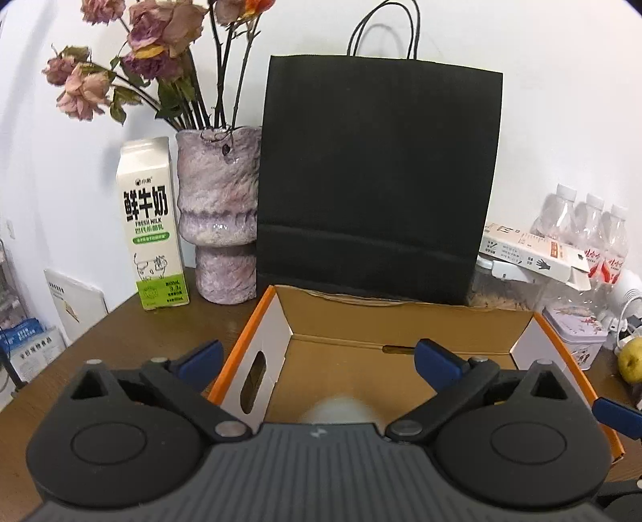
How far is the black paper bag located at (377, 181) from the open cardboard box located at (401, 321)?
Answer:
~15.5 centimeters
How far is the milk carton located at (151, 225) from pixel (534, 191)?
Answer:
~52.6 centimeters
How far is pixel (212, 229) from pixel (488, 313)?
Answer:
~34.2 centimeters
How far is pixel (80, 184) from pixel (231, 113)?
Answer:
~48.2 centimeters
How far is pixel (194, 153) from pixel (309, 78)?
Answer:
~15.4 centimeters
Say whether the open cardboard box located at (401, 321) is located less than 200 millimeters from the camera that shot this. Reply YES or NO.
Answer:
NO
